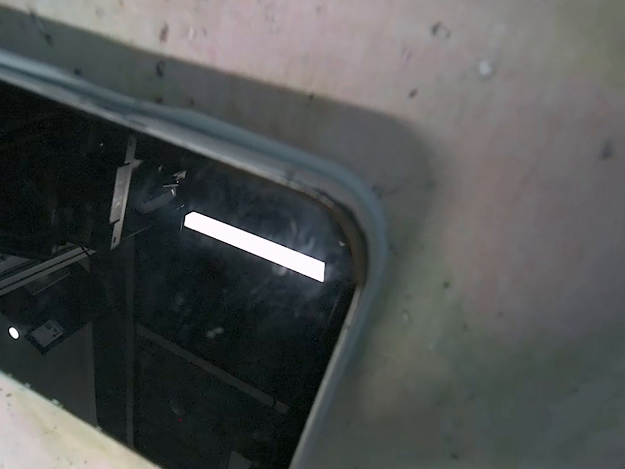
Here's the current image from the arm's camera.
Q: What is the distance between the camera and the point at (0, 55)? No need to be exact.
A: ~3 inches.
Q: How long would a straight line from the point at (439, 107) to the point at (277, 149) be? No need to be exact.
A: ~1 inch.
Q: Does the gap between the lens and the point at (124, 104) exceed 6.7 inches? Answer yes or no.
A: No.
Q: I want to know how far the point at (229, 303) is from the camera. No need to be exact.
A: ~3 inches.
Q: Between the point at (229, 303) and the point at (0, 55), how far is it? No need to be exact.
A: ~3 inches.
